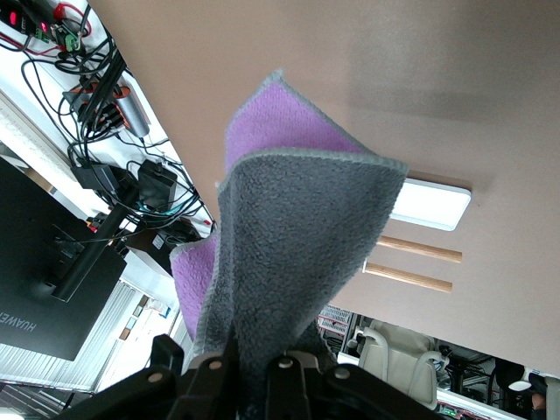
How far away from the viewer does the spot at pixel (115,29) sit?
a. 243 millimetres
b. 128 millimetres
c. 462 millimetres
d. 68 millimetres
c
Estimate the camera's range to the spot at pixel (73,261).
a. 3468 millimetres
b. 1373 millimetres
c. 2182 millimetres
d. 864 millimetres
d
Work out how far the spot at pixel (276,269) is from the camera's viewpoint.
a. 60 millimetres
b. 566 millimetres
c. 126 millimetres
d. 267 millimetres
c
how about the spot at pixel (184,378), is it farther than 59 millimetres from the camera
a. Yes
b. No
a
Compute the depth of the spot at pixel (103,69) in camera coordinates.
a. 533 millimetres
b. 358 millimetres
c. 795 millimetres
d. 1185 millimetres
a
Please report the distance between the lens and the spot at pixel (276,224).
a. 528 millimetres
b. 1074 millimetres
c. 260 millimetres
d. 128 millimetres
d
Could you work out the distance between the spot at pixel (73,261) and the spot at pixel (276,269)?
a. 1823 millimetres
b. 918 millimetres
b
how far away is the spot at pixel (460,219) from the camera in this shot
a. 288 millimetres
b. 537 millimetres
b
